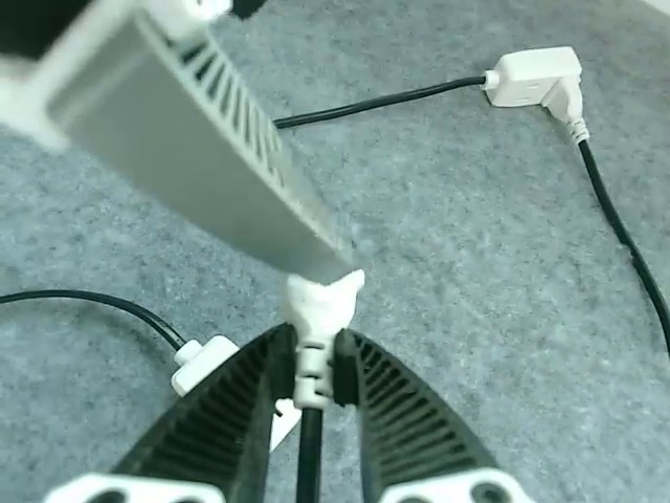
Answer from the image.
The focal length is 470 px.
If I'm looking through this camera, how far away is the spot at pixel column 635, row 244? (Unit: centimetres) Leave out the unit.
25.8
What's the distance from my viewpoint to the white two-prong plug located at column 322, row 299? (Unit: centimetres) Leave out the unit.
13.9
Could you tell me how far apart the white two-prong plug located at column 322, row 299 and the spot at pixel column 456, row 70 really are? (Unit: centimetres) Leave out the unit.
21.6
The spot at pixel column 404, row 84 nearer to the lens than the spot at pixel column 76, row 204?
No
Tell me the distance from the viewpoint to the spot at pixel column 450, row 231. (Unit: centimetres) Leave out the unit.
24.5
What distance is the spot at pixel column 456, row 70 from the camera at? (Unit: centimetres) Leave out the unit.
29.7
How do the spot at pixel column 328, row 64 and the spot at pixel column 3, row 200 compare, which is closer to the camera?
spot at pixel column 3, row 200
